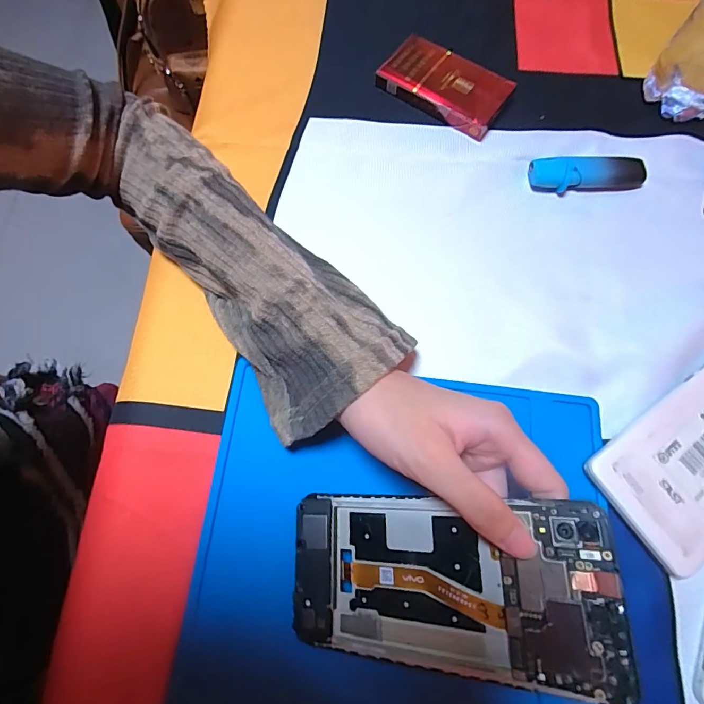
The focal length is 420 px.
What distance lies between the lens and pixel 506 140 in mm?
325

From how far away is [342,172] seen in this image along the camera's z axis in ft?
1.041

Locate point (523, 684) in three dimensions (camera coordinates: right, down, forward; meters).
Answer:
(0.069, 0.134, 0.179)

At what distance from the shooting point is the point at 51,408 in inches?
16.00

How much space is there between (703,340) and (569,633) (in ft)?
0.683

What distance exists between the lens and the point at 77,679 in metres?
0.234

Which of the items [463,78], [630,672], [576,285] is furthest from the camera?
[463,78]

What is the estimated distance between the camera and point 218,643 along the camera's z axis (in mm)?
238

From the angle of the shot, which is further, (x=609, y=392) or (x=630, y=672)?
(x=609, y=392)

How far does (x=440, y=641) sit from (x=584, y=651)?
0.058 meters

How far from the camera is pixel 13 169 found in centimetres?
20.7

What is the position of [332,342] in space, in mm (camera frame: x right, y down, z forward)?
(-10, -5, 218)

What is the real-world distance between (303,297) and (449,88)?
0.231 m

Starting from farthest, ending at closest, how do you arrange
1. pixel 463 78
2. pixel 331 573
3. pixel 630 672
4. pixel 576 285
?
1. pixel 463 78
2. pixel 576 285
3. pixel 331 573
4. pixel 630 672

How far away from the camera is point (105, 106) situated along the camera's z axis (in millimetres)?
237

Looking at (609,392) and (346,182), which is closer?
(609,392)

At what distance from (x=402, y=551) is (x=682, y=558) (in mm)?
152

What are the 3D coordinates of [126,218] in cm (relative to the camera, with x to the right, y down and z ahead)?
(-35.7, -21.2, 63.5)

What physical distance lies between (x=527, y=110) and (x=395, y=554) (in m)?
0.346

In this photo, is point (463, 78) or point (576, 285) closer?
point (576, 285)

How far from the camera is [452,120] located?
32.3 centimetres

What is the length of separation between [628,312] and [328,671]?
28.5cm

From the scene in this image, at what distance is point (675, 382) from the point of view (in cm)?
26.6
